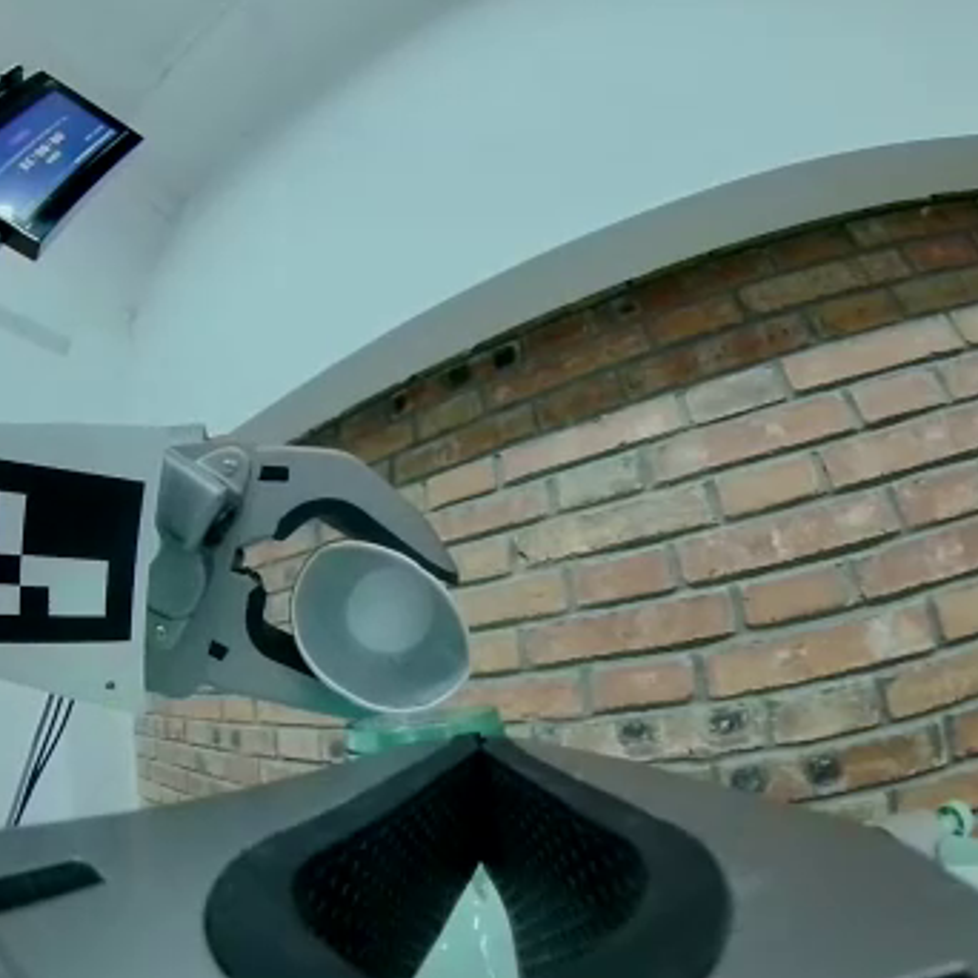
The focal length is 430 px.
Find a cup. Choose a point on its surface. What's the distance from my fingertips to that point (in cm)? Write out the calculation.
Where the fingertips would meet: pixel (454, 726), depth ≈ 10.7 cm
Cup: pixel (370, 621), depth ≈ 19.3 cm
Ahead = object depth − fingertip depth = 19.3 − 10.7 = 8.6 cm
Right of the fingertips ≈ -4.4 cm
Down from the fingertips ≈ -0.8 cm
Straight-line distance = √(ahead² + right² + down²) = √(8.6² + (-4.4)² + (-0.8)²) = 9.7 cm
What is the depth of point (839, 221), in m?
0.41
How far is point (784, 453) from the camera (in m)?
0.41
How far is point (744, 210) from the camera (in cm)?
38.1
